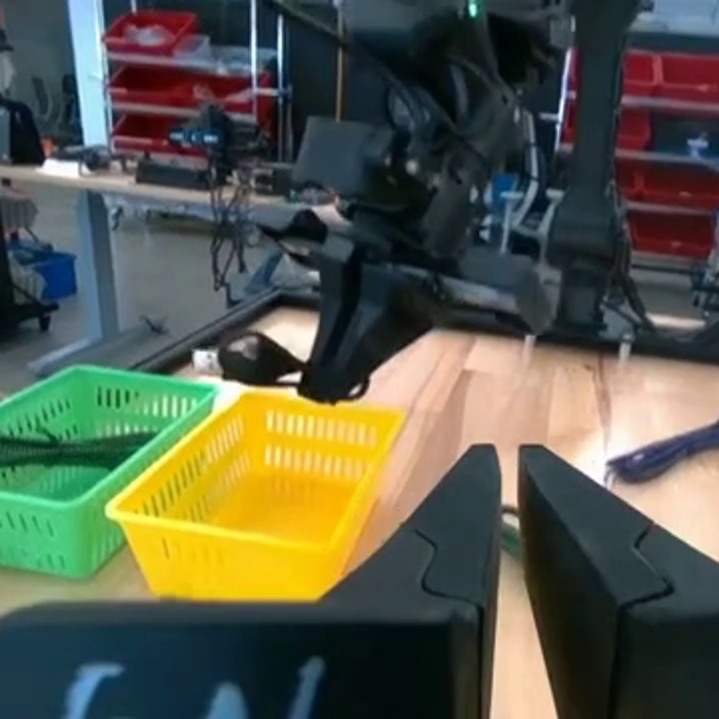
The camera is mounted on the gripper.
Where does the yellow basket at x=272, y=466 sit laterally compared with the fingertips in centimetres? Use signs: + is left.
13.5
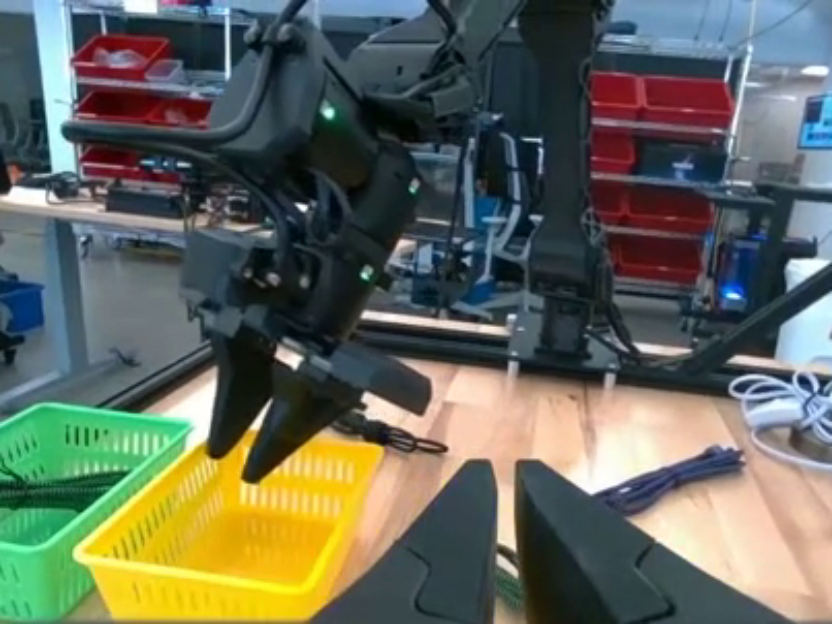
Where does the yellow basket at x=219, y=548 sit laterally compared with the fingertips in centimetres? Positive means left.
15.4
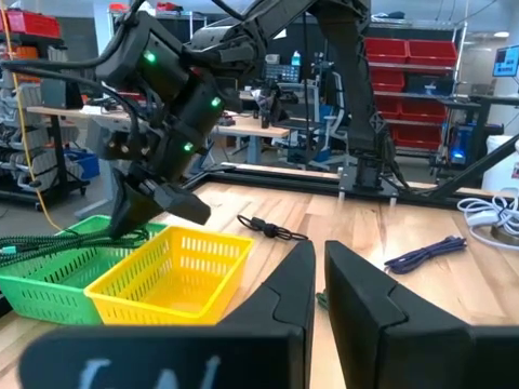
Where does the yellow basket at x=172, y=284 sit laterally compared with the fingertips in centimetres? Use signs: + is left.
15.7
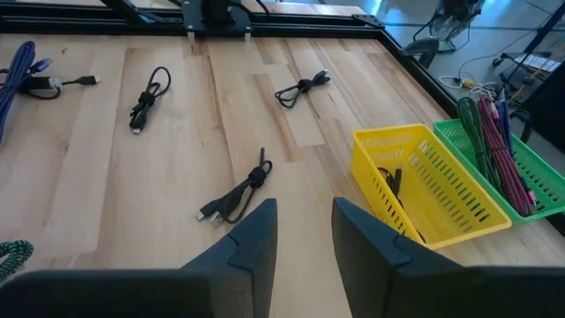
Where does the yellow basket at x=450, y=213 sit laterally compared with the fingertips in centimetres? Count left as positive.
-19.2
